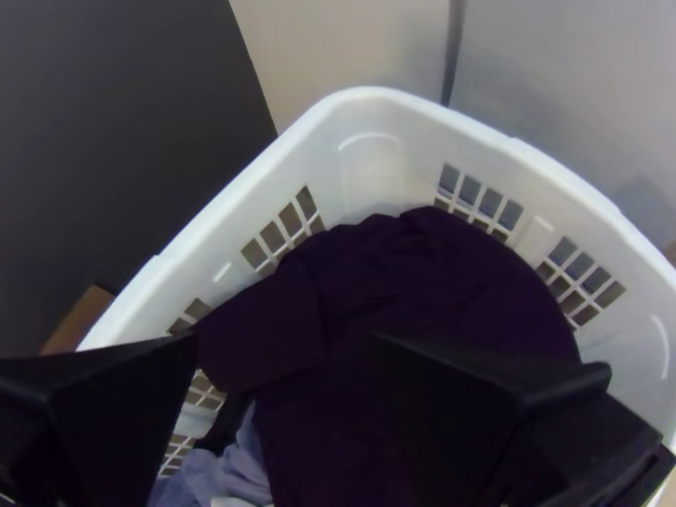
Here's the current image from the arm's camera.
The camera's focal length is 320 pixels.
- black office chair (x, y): Not in frame.
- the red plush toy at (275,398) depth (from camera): Not found.
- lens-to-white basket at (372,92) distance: 0.260 m.
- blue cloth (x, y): (231,475)
